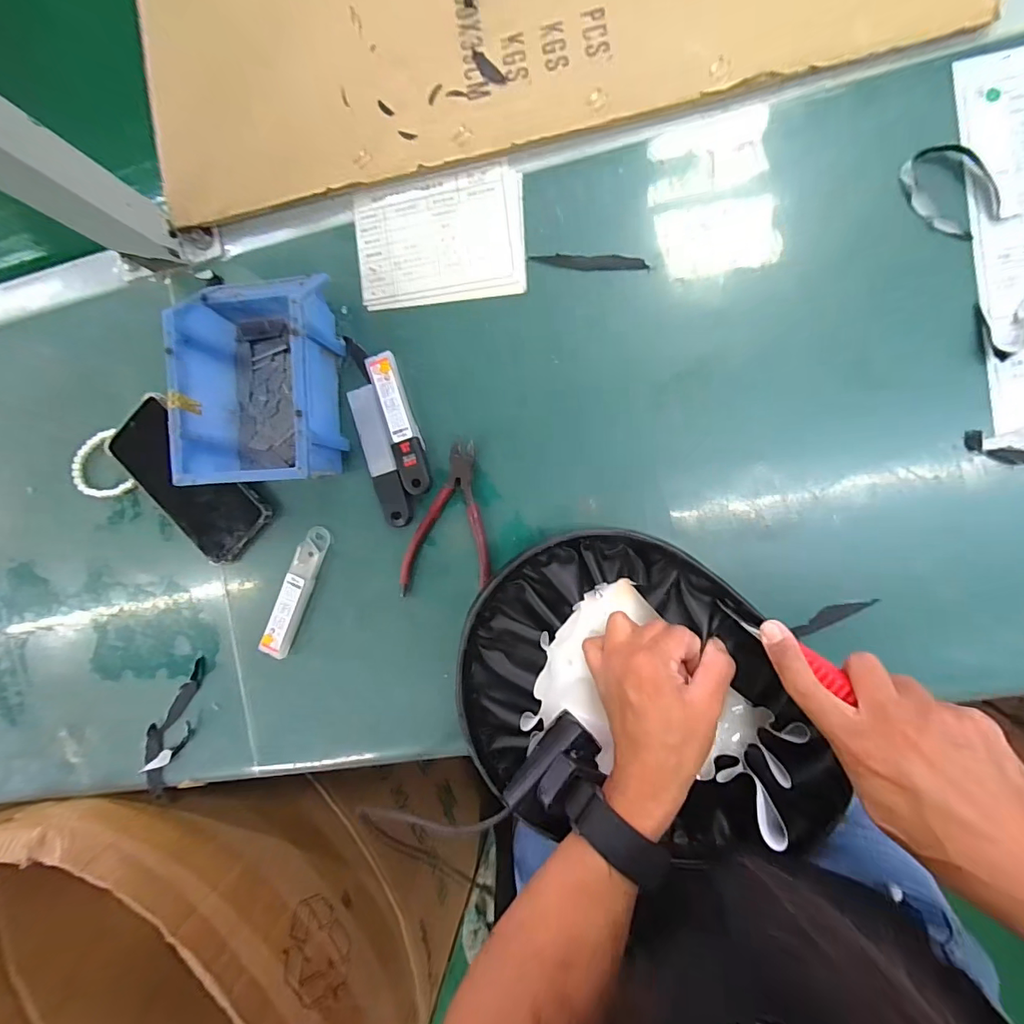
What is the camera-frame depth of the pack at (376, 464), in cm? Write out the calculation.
Edges: (357, 388), (402, 527)
True size across the line of sight ~ 13.0 cm
Apparent size = sqrt((402 - 357)**2 + (527 - 388)**2) = 146 px
Focal length ~ 480 px
Depth = focal length * true size / apparent size = 480 * 13.0 / 146 = 42.7 cm
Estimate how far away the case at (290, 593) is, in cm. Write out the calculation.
Edges: (321, 526), (270, 656)
True size across the line of sight ~ 12.9 cm
Apparent size = sqrt((321 - 270)**2 + (656 - 526)**2) = 140 px
Depth = focal length * true size / apparent size = 480 * 12.9 / 140 = 44.2 cm
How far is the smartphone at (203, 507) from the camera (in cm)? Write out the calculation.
Edges: (128, 418), (252, 542)
True size across the line of sight ~ 16.5 cm
Apparent size = sqrt((252 - 128)**2 + (542 - 418)**2) = 175 px
Depth = focal length * true size / apparent size = 480 * 16.5 / 175 = 45.3 cm
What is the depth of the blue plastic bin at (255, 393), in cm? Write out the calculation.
Edges: (257, 283), (257, 482)
True size across the line of sight ~ 16.8 cm
Apparent size = 482 - 283 = 199 px
Depth = focal length * true size / apparent size = 480 * 16.8 / 199 = 40.5 cm
